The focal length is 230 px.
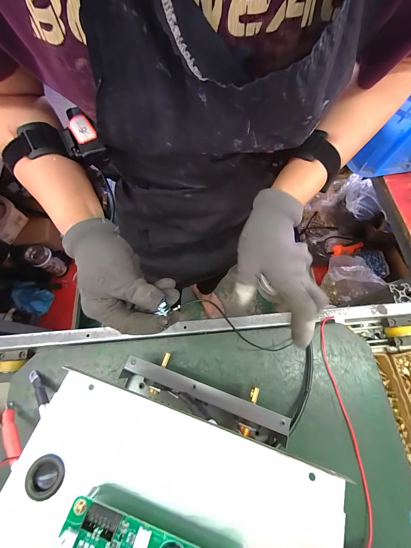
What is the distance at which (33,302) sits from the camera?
2.929 ft

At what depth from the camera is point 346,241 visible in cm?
89.0

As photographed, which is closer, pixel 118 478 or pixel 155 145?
pixel 118 478

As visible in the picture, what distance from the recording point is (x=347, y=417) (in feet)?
1.160

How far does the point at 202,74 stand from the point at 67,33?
0.096 metres

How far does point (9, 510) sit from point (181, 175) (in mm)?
339

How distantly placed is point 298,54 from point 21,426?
531 mm

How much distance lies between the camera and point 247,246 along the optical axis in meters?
0.243

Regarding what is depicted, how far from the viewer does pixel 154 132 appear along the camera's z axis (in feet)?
0.677

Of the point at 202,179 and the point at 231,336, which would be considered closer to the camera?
the point at 202,179

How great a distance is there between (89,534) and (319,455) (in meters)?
0.331

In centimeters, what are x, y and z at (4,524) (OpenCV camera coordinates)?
(-13.4, 16.7, 15.3)

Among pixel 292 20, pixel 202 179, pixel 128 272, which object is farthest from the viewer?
pixel 202 179

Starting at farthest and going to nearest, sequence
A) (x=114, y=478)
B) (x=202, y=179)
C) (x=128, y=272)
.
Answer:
(x=202, y=179) → (x=128, y=272) → (x=114, y=478)

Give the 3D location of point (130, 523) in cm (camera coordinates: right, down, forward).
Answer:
(-4.5, 15.0, 13.8)

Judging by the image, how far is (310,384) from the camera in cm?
36.4

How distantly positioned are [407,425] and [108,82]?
2.030 ft

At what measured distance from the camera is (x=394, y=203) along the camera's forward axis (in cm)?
53.5

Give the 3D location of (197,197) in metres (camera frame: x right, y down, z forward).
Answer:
(-0.013, -0.115, 0.346)

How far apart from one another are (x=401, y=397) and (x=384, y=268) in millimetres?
575

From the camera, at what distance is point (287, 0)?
0.137 meters

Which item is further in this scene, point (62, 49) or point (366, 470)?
point (366, 470)

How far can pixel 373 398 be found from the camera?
1.206ft
